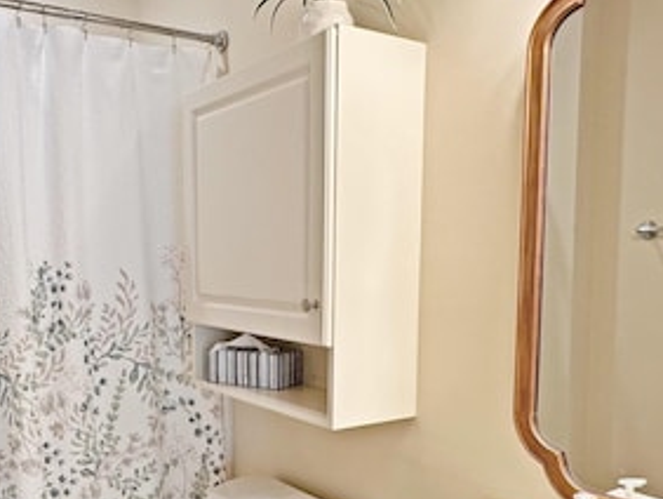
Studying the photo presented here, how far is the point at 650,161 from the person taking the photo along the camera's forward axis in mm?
1143

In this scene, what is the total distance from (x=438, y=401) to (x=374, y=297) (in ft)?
0.84

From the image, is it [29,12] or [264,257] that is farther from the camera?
[29,12]

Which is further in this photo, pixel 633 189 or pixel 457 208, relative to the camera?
pixel 457 208

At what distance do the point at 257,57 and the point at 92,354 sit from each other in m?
0.95

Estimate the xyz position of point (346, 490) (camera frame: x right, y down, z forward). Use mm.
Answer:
(33, 600, 1610)

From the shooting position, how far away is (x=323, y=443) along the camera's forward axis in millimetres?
1684

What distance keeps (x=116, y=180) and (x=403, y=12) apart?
2.93ft

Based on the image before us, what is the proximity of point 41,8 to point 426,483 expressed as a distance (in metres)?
1.54

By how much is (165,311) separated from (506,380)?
1.05 m

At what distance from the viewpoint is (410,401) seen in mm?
1443

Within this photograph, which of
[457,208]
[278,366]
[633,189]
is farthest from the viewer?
[278,366]

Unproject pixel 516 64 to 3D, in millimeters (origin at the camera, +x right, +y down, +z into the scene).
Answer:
(316, -319, 1312)

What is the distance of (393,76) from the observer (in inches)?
55.8

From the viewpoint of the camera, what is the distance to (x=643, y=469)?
3.63 feet

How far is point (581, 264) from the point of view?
1.21m

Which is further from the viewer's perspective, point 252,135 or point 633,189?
point 252,135

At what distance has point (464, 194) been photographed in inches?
54.7

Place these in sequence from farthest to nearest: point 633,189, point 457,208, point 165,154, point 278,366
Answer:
point 165,154 → point 278,366 → point 457,208 → point 633,189

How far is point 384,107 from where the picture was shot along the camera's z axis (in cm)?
141

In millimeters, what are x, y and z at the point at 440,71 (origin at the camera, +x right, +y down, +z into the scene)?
(205, -344, 1444)

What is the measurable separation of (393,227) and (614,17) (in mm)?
502

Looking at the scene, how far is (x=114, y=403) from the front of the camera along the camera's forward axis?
1.84m
